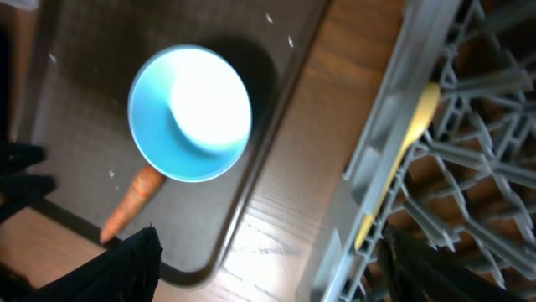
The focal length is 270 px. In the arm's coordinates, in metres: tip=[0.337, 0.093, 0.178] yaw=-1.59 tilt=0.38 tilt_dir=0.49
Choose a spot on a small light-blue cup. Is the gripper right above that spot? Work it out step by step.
Small light-blue cup: at (190, 164)
Where the gripper would land: (301, 166)
Offset right in the picture ~ -0.113 m
Offset up in the picture ~ 0.001 m
Picture right, in the arm's axes = (cos(yaw), sin(yaw)) = (cos(-1.59), sin(-1.59)) = (-0.019, -1.000)
Picture up, in the arm's axes = (-sin(yaw), cos(yaw)) = (1.000, -0.019)
Move = offset right * picture right + offset up * picture up = -0.113 * (-0.019, -1.000) + 0.001 * (1.000, -0.019) = (0.003, 0.113) m
New position = tip + move = (0.337, 0.093) + (0.003, 0.113) = (0.340, 0.206) m
Distance to move = sqrt(0.003**2 + 0.113**2) = 0.113 m
Lined up (within 0.02 m)? 0.113 >= 0.02, so no
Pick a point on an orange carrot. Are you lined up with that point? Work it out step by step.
Orange carrot: at (147, 181)
Where the gripper would land: (301, 166)
Offset right in the picture ~ -0.159 m
Offset up in the picture ~ -0.018 m
Picture right, in the arm's axes = (cos(yaw), sin(yaw)) = (cos(-1.59), sin(-1.59)) = (-0.019, -1.000)
Picture up, in the arm's axes = (-sin(yaw), cos(yaw)) = (1.000, -0.019)
Move = offset right * picture right + offset up * picture up = -0.159 * (-0.019, -1.000) + (-0.018) * (1.000, -0.019) = (-0.015, 0.159) m
New position = tip + move = (0.337, 0.093) + (-0.015, 0.159) = (0.322, 0.252) m
Distance to move = sqrt((-0.015)**2 + 0.159**2) = 0.160 m
Lined up (within 0.02 m)? 0.160 >= 0.02, so no
